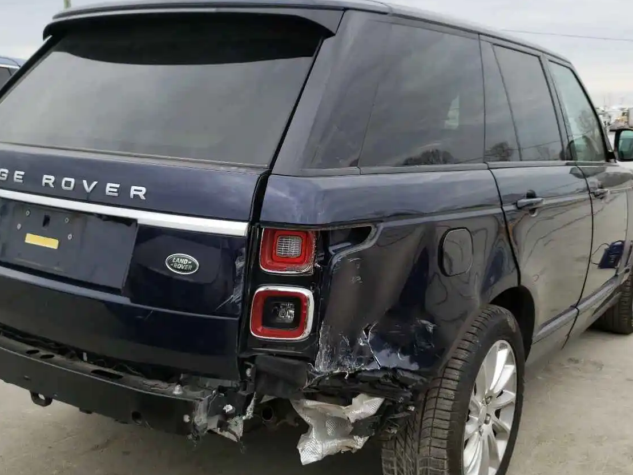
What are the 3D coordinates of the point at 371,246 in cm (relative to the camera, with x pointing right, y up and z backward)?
(17, -3, -217)

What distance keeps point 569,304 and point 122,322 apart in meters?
2.49

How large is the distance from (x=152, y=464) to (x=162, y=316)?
134 cm

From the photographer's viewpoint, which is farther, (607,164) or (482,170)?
(607,164)

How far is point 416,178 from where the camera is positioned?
2.44 m

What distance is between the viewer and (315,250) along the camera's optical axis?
207cm

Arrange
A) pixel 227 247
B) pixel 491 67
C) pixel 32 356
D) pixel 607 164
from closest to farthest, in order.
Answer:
pixel 227 247, pixel 32 356, pixel 491 67, pixel 607 164

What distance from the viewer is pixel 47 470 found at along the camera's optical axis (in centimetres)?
315

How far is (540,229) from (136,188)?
1.83 metres

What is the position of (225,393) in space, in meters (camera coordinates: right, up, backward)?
(-0.28, -0.48, -2.19)

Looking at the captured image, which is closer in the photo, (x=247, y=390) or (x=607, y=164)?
(x=247, y=390)

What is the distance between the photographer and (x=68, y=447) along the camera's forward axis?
3.36 m

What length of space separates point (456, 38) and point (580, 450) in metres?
2.08

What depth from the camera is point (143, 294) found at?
220 cm

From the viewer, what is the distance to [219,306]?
6.91ft

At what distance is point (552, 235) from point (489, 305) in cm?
68

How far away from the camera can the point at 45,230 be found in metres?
2.43

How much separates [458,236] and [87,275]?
1.26m

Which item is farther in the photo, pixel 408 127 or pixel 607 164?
pixel 607 164

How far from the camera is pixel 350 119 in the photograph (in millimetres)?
2312

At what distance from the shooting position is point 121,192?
2.23 m

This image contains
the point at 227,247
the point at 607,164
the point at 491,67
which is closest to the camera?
the point at 227,247

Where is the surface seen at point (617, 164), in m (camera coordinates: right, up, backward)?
(2.04, 0.49, -4.86)
